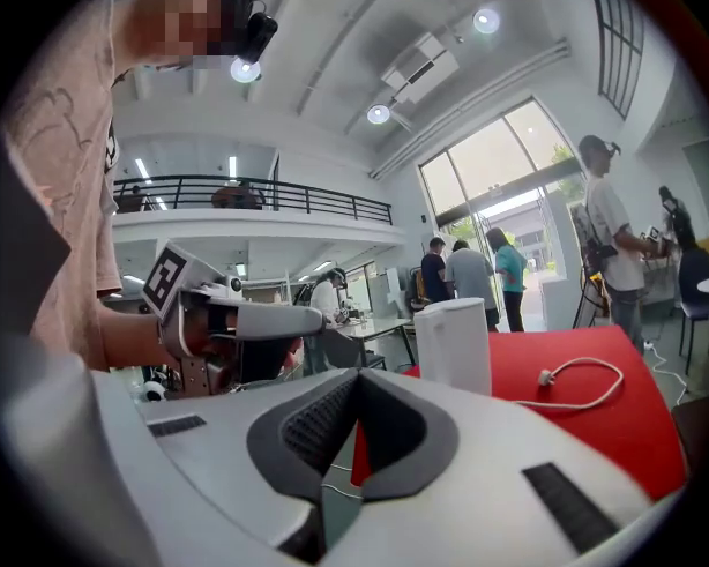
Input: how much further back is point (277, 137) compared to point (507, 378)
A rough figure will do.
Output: approx. 255 cm
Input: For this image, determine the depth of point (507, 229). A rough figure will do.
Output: approx. 265 cm
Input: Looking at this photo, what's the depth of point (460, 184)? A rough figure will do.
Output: approx. 308 cm
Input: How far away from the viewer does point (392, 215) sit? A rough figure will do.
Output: approx. 423 cm
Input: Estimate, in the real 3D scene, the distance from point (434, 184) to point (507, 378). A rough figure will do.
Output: approx. 443 cm
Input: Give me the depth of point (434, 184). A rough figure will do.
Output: approx. 357 cm
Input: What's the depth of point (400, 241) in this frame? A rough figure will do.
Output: approx. 403 cm
